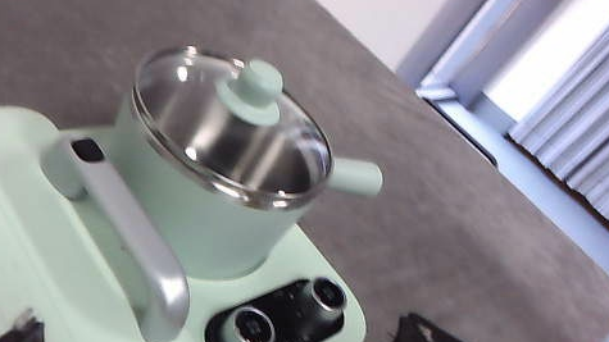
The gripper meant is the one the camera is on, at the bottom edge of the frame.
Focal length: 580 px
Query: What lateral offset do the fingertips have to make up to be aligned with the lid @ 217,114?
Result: Something like 5mm left.
